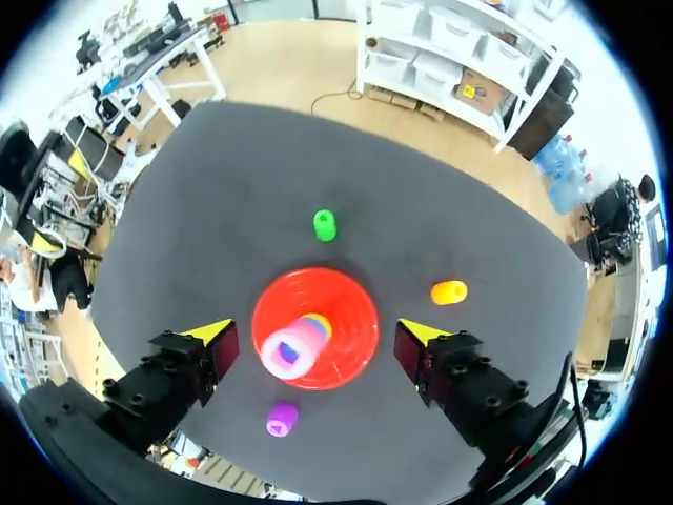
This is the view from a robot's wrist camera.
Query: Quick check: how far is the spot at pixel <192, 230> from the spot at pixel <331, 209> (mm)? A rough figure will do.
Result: 246
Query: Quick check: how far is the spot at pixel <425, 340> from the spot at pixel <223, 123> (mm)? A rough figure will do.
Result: 527
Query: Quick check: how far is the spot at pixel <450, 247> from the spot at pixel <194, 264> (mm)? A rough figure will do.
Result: 418
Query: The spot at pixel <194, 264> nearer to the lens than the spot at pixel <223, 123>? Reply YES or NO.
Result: YES
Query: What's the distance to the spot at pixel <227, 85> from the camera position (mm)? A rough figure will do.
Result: 1553
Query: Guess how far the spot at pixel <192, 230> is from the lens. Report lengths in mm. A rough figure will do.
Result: 347
